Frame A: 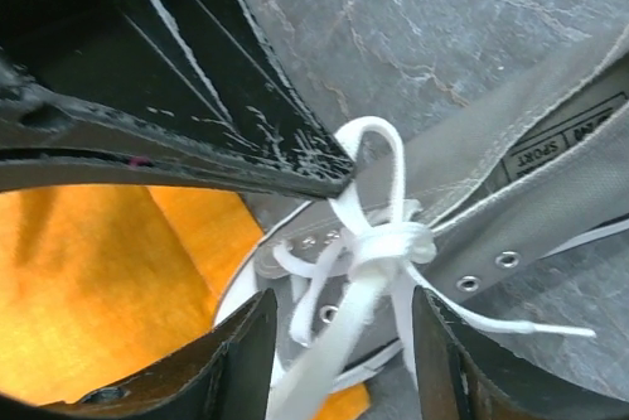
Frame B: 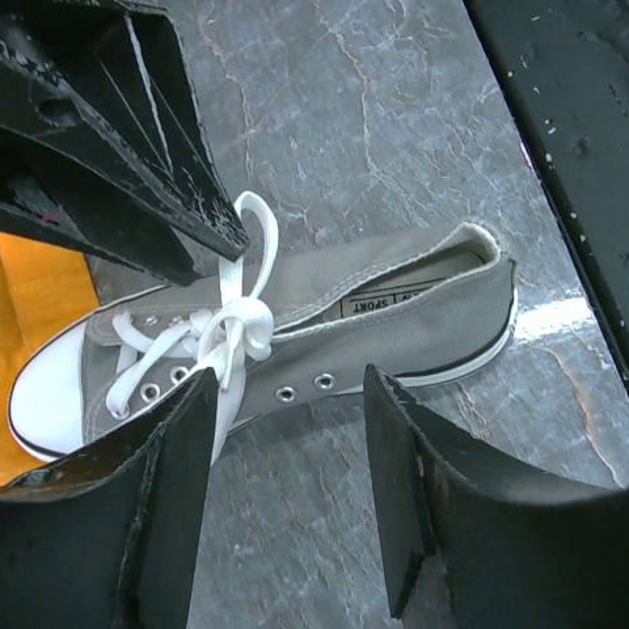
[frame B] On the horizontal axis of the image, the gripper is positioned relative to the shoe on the left.
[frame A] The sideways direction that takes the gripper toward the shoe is right.
